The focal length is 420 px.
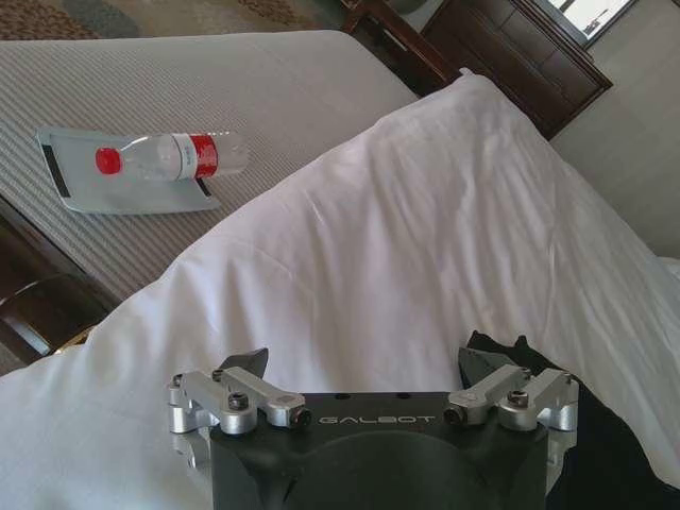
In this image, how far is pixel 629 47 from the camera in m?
2.741

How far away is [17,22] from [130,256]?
51.16 inches

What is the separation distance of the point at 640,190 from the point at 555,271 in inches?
118.73

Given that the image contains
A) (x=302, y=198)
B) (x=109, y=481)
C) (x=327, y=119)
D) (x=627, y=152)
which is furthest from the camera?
(x=627, y=152)

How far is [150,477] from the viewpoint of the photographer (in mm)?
212

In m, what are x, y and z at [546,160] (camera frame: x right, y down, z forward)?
(0.610, -0.300, 1.247)

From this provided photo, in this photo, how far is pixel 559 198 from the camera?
41.86 inches

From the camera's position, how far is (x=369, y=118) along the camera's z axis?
1.145 m

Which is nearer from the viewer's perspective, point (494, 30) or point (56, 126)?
point (56, 126)

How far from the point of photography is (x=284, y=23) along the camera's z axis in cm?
241.2

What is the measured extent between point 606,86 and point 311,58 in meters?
2.228

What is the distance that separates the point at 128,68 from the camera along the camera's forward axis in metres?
0.710

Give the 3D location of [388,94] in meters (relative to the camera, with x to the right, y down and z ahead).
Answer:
(0.149, -0.547, 1.367)

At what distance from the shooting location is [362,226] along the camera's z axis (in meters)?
0.467

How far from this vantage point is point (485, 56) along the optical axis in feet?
8.831

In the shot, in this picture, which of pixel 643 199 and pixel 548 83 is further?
pixel 643 199

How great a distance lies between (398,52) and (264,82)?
2.387m

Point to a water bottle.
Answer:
(171, 158)
